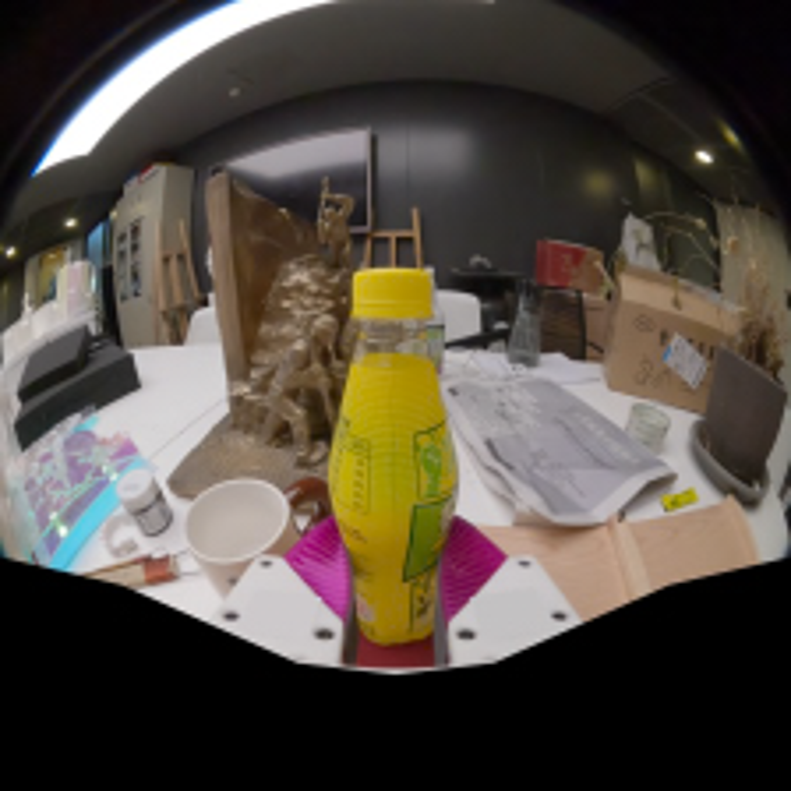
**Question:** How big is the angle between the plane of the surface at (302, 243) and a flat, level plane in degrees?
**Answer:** 82

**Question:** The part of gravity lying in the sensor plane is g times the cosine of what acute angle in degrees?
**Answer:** 25

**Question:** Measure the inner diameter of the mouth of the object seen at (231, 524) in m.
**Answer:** 0.077

